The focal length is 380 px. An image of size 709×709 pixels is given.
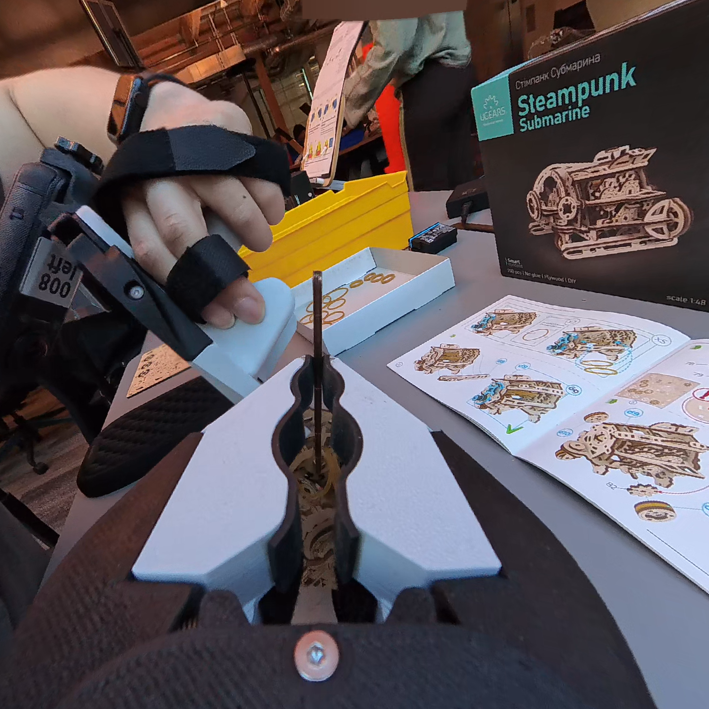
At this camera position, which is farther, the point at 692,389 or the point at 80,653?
the point at 692,389

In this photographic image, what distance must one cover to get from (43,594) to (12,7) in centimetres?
571.8

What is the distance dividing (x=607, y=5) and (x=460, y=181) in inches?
38.82

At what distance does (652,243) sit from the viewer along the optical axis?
0.948ft

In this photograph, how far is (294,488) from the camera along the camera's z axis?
77 millimetres

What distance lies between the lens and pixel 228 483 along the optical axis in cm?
7.6

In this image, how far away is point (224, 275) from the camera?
0.574 feet

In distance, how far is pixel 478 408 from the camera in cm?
26.4

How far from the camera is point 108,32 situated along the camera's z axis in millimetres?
2097

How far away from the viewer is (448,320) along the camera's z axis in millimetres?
391

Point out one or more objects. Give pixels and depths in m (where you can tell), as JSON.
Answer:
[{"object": "thin dark stick", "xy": [317, 315], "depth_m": 0.131}, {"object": "shallow white tray", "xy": [404, 281]}, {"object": "kit box", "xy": [626, 173], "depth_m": 0.281}, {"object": "open instruction booklet", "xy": [606, 408], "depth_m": 0.234}, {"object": "wooden model", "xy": [315, 516], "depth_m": 0.180}]

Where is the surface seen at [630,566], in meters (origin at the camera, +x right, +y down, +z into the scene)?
(0.115, 0.090, 0.162)

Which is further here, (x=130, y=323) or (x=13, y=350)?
(x=130, y=323)

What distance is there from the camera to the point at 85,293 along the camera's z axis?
732 millimetres

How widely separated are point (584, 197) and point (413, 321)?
0.17m

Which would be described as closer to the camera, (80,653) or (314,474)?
(80,653)

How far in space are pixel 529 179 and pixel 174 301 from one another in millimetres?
308

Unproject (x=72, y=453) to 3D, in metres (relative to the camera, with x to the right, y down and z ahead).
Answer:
(-1.664, 0.590, 2.057)
